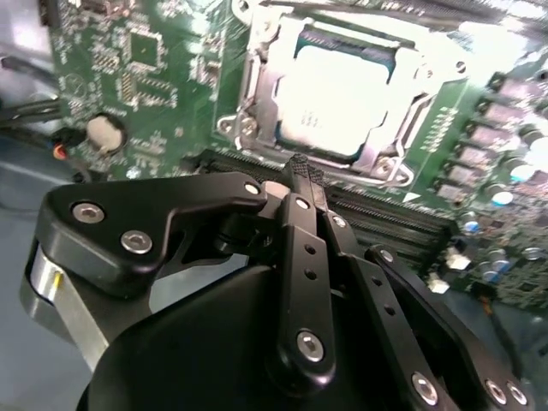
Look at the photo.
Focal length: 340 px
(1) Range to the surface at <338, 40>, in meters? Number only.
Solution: 0.138
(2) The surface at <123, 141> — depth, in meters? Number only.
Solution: 0.189
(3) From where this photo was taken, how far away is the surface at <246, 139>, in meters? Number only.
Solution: 0.172
